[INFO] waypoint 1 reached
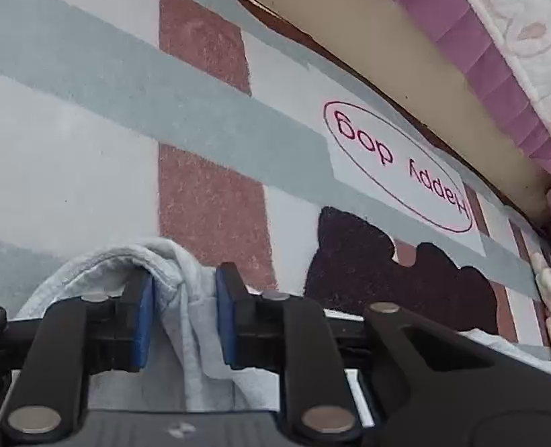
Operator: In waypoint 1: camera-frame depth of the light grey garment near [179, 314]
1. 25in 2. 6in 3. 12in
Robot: 2.
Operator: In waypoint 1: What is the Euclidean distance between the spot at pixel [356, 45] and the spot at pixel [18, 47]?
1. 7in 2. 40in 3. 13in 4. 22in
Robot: 3.
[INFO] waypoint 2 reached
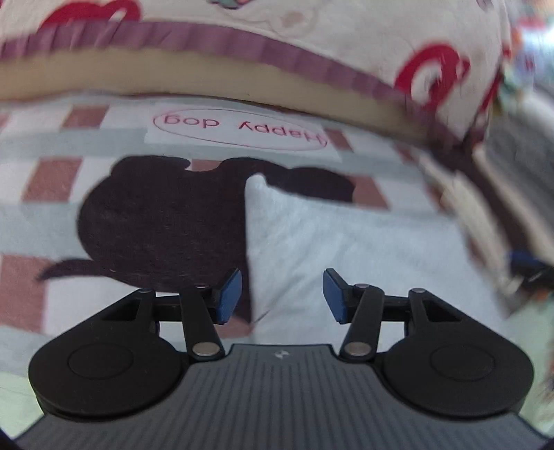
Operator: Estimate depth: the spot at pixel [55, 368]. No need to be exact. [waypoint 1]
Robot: 3in
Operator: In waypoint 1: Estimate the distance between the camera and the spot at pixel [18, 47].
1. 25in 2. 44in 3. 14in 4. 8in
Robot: 4.
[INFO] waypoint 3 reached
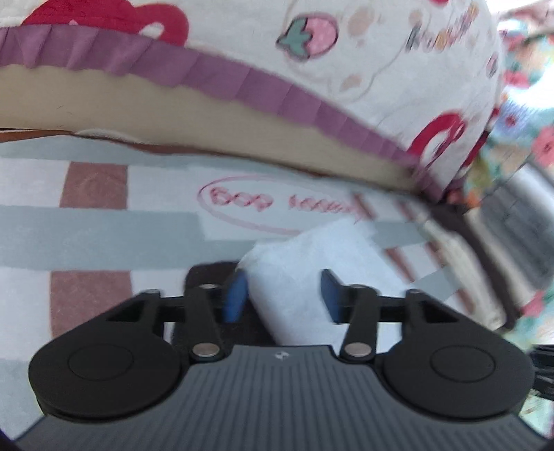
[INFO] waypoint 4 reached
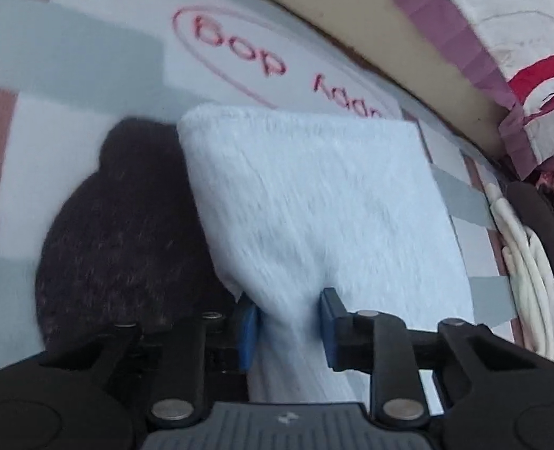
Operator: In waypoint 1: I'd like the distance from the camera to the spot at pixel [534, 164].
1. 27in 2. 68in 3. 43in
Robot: 1.
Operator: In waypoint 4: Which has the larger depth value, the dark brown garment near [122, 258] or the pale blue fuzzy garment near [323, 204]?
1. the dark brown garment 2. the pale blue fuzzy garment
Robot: 2.
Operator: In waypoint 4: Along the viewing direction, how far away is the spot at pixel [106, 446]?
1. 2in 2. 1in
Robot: 1.
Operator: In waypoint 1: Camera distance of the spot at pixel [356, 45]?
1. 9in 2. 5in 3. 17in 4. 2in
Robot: 3.
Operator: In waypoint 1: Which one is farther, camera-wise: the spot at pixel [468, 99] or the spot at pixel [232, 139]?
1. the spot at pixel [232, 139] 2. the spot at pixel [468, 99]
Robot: 2.
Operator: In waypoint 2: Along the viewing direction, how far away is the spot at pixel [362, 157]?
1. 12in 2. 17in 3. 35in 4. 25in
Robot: 2.
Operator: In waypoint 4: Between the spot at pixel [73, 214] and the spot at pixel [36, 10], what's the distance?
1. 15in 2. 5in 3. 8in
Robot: 2.
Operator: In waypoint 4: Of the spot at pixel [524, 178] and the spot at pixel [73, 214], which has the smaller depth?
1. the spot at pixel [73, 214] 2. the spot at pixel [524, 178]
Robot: 1.
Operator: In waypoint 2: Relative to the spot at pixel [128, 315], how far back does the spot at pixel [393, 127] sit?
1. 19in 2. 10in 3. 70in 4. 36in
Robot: 1.
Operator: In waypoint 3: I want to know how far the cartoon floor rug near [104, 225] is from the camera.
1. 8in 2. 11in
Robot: 1.
